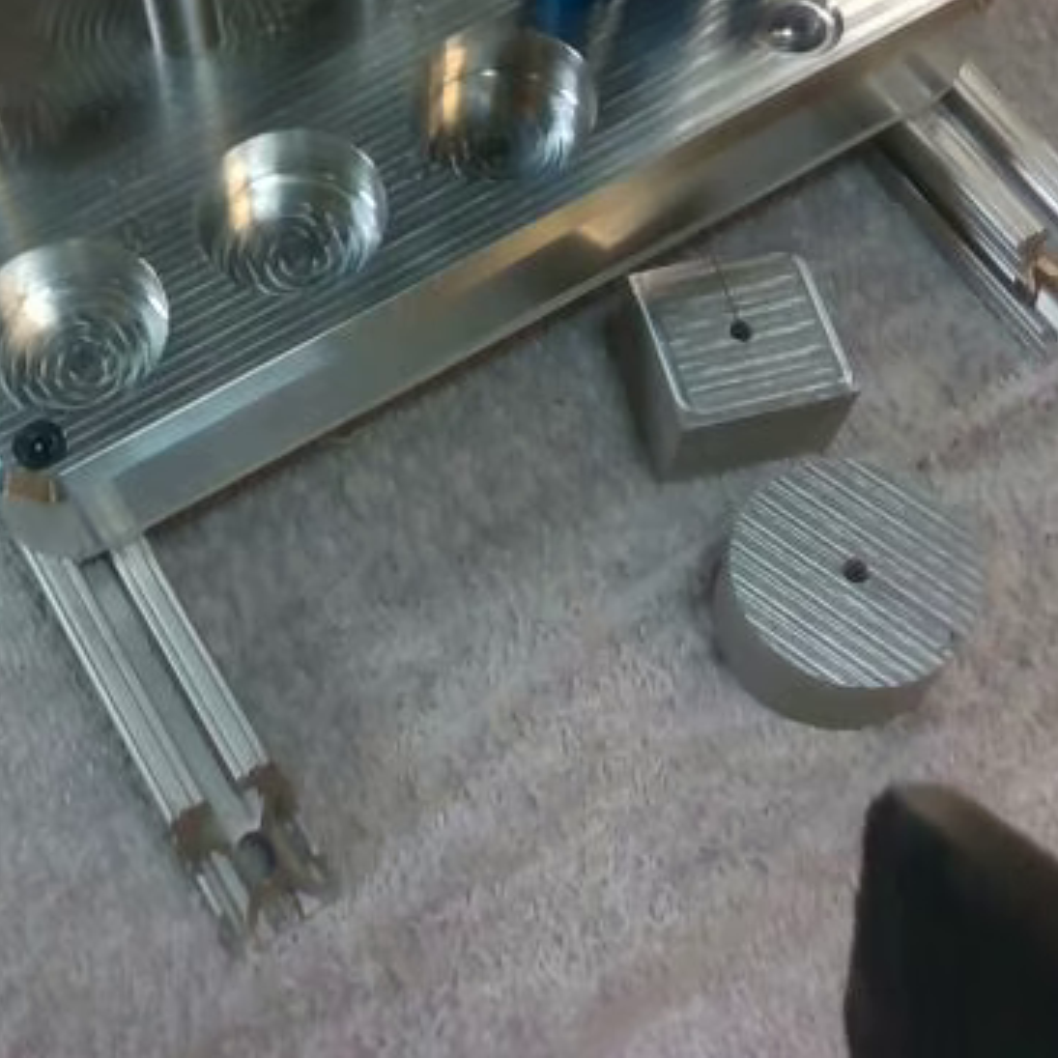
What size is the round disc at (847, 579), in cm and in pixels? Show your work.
Physical size ≈ 5.1 cm
Endpoints: (780, 710), (899, 481)
Size in the image = √((899 − 780)² + (710 − 481)²) = 258 px
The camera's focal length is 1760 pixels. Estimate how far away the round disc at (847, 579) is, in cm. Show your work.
Distance from the camera = focal length × physical size ÷ size in the image = 1760 × 5.1 ÷ 258 = 34.8 cm
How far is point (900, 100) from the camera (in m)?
0.380
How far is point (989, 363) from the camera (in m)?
0.390
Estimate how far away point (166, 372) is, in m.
0.338
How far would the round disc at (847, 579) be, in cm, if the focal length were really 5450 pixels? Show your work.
Distance from the camera = focal length × physical size ÷ size in the image = 5450 × 5.1 ÷ 258 = 107.7 cm
